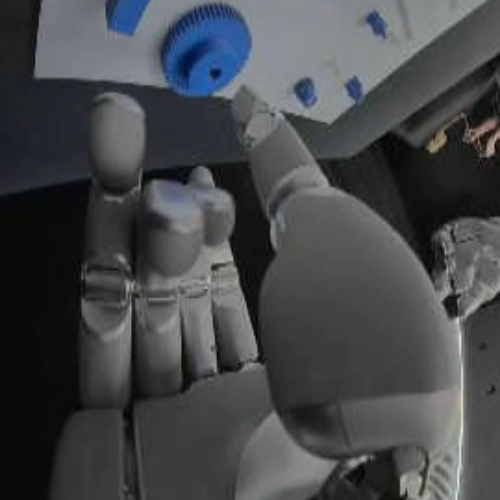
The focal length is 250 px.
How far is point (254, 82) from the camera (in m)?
0.209
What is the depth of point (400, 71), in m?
0.330
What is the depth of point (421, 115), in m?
1.272
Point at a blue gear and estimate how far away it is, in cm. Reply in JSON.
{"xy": [206, 49], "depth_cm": 12.8}
